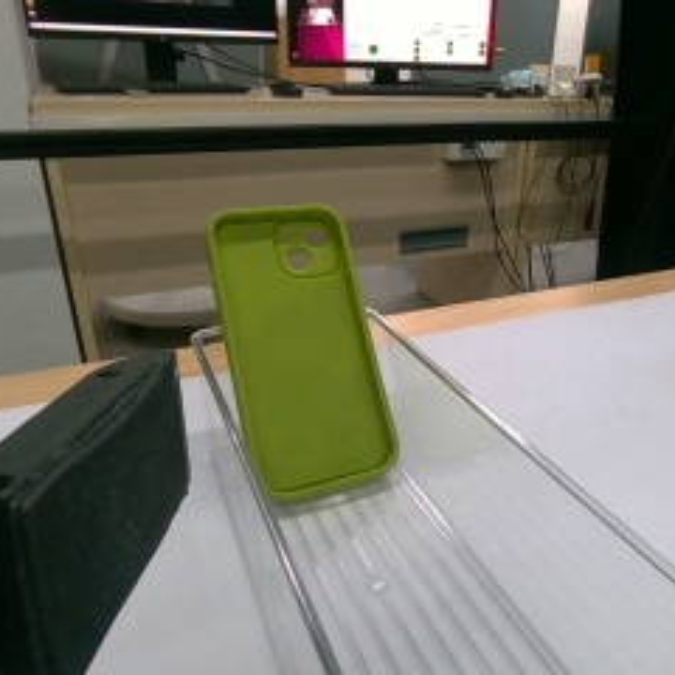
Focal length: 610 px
Hey, how wide's the lime-green silicone phone case near (316,417) (cm)? Return JSON.
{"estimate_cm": 7.5}
Tell me how long the lime-green silicone phone case near (316,417) is, end to end. Give it in cm. Return JSON.
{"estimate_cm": 15.5}
What is the direct line distance between the tray near (459,569) and the lime-green silicone phone case near (316,417) (cm)? Return JSON.
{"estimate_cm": 10.4}
Tell me which of the lime-green silicone phone case near (316,417) and the tray near (459,569) is more distant from the lens. Return JSON.
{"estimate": "lime-green silicone phone case"}
